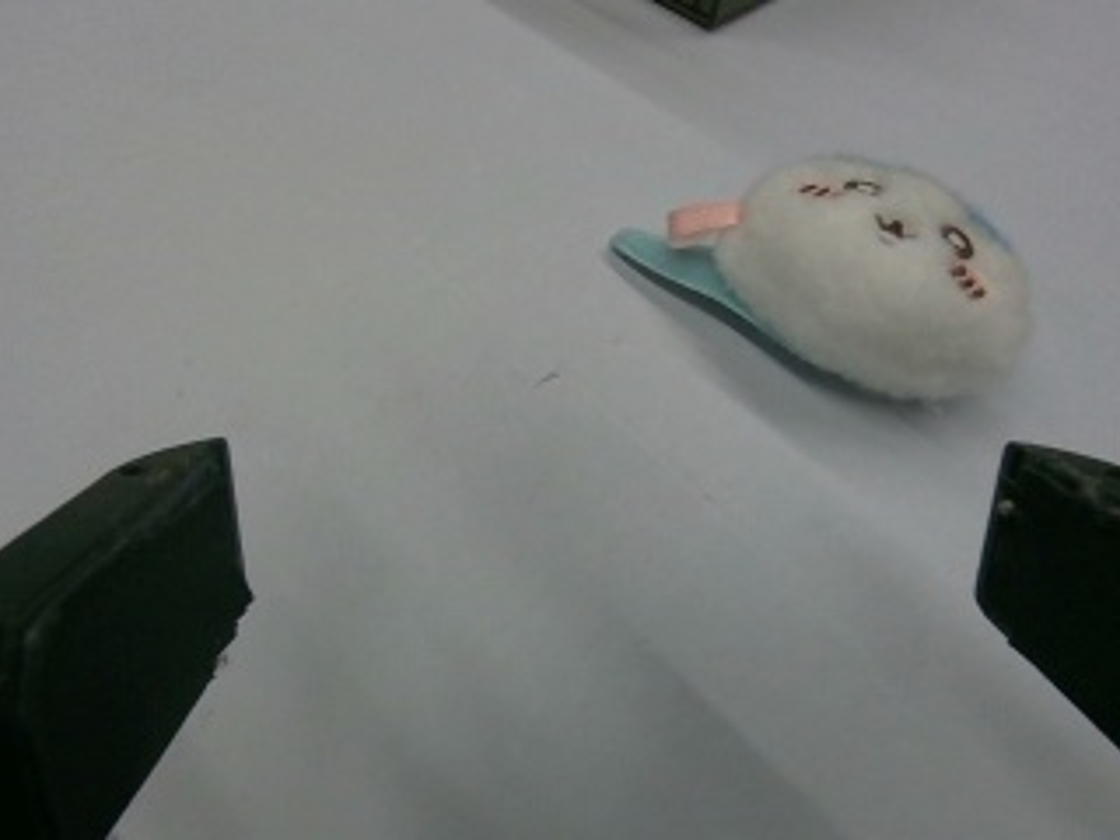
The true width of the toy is 6cm.
